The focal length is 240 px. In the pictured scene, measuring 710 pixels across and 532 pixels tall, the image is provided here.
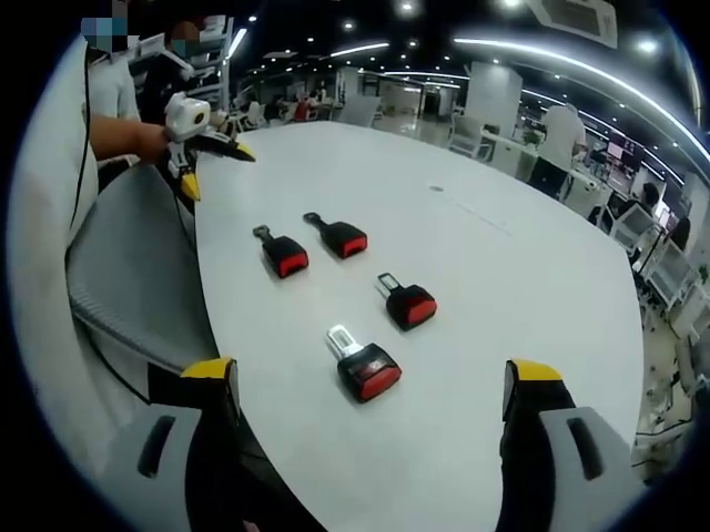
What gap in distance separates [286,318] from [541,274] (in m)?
0.508

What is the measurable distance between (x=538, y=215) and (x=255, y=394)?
3.148ft

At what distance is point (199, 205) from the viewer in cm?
47.3

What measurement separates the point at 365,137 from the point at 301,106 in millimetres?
3231

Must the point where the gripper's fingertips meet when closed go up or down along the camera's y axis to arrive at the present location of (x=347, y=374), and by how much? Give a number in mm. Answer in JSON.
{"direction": "down", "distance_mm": 44}

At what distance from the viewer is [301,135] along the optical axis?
113.3cm

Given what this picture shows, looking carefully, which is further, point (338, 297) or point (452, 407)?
point (338, 297)

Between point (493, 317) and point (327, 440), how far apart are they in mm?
276

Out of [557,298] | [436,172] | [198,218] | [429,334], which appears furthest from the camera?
[436,172]

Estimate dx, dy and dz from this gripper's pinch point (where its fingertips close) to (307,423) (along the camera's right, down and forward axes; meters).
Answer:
(-0.053, 0.091, 0.053)

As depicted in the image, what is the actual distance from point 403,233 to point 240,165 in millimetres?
659

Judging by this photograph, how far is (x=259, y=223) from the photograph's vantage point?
43.5cm

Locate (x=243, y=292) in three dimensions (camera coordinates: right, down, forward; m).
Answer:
(-0.164, 0.041, 0.300)

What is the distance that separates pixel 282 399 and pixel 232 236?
320mm

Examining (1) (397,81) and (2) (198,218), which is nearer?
(2) (198,218)

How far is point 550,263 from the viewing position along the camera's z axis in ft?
1.461

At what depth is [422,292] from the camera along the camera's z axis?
0.946 ft

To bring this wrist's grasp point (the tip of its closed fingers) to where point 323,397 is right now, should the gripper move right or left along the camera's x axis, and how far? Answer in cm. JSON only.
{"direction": "left", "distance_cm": 4.1}

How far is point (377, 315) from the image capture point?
29.4 cm

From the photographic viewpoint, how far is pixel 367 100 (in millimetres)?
1462

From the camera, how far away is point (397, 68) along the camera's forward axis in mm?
4486

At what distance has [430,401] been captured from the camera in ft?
0.674

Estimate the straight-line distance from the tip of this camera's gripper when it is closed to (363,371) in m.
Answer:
0.089

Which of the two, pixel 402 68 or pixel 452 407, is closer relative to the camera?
pixel 452 407

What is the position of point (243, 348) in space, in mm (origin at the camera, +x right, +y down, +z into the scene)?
(-135, 99, 234)

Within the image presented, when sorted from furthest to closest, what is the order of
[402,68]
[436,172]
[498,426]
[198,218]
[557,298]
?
[402,68]
[436,172]
[198,218]
[557,298]
[498,426]

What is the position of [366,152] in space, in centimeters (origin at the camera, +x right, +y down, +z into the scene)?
(2.6, -44.5, 87.3)
